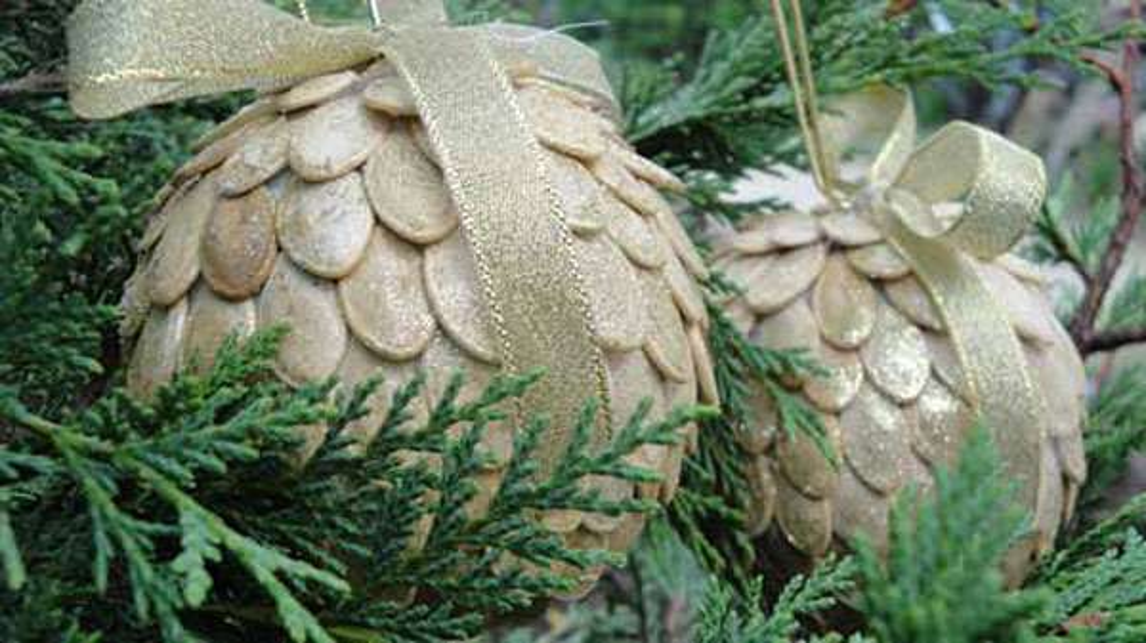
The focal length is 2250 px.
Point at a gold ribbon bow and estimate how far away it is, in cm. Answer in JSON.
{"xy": [948, 241], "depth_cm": 39.9}
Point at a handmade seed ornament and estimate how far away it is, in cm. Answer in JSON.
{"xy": [908, 332], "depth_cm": 39.7}
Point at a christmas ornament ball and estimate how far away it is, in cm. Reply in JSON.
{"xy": [405, 262], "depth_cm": 34.2}
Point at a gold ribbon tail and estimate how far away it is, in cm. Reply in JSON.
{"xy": [509, 222], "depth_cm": 34.0}
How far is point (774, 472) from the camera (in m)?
0.402
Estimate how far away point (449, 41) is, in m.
0.357
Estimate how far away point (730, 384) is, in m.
0.402
